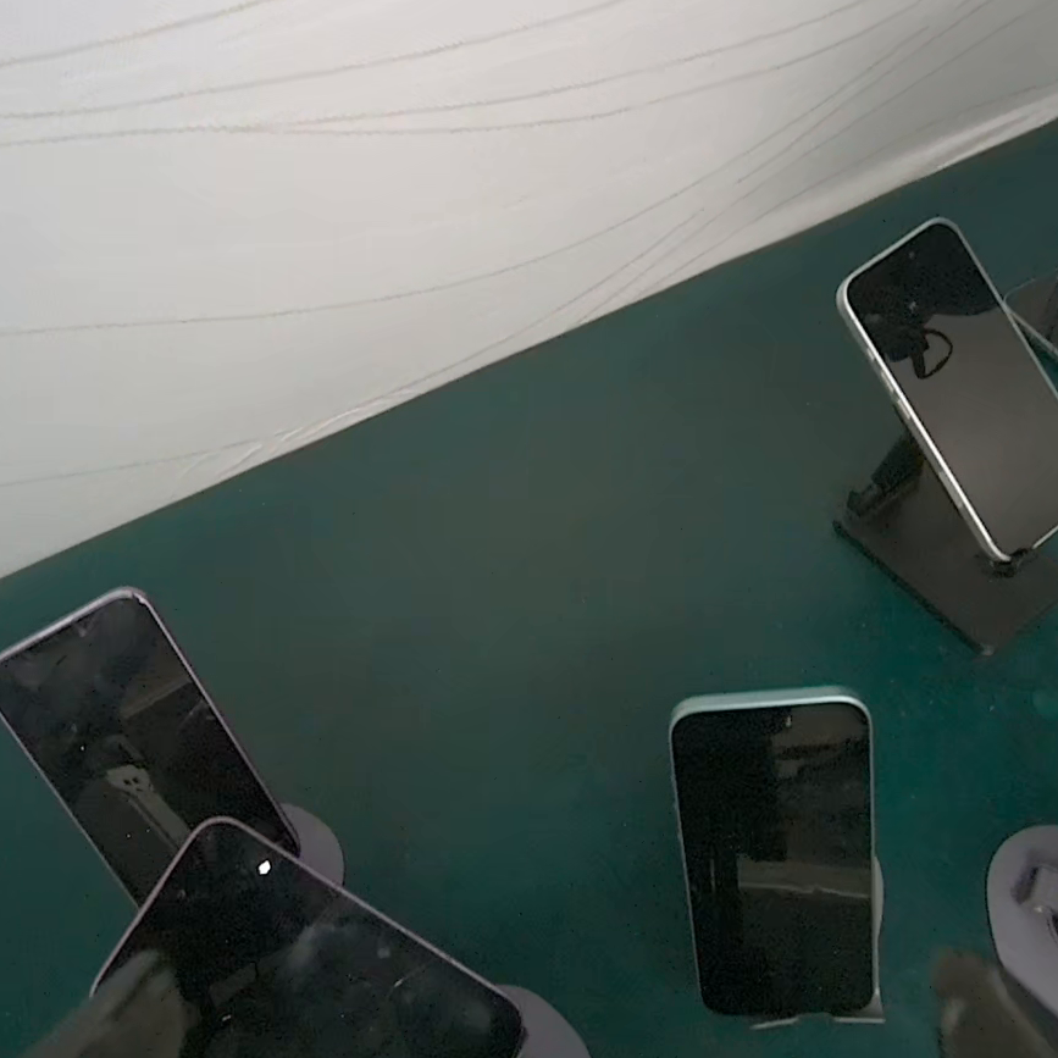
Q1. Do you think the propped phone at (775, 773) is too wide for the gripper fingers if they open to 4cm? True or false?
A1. true

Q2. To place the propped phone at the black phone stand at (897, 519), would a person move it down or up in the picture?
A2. up

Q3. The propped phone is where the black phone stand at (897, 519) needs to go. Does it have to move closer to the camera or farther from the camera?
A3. closer

